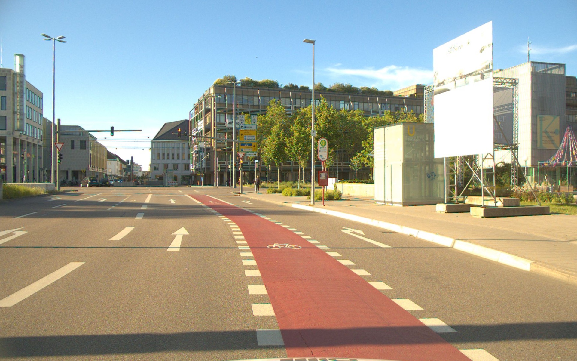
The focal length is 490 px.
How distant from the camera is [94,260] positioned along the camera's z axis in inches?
345

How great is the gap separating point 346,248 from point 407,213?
10524mm

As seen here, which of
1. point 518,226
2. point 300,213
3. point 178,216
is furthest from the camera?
point 300,213

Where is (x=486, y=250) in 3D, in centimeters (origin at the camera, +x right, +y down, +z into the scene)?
(407, 146, 1024)

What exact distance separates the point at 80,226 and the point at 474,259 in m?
11.0

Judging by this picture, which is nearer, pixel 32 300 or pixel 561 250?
pixel 32 300

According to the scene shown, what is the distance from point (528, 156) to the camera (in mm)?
53111

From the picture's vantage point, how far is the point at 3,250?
9.69 metres

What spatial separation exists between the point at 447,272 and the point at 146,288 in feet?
15.9

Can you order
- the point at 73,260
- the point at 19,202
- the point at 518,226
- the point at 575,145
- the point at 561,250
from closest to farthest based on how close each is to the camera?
the point at 73,260, the point at 561,250, the point at 518,226, the point at 19,202, the point at 575,145

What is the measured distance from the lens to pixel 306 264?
346 inches

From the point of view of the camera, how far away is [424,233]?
13229 millimetres

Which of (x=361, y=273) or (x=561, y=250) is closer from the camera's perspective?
(x=361, y=273)

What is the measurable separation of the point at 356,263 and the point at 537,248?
13.0 ft

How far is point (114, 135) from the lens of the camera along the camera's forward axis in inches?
1780

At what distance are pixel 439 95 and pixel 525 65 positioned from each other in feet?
126

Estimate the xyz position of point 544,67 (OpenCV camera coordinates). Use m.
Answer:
(27.55, -11.50, 53.25)

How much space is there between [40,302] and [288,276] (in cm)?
344

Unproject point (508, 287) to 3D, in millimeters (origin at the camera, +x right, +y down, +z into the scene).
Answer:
(3185, 1542, 7167)

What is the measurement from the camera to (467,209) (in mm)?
20822

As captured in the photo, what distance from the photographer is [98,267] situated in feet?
26.4

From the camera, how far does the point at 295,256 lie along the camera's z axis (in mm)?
9663

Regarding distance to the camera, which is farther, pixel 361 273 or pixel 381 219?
pixel 381 219
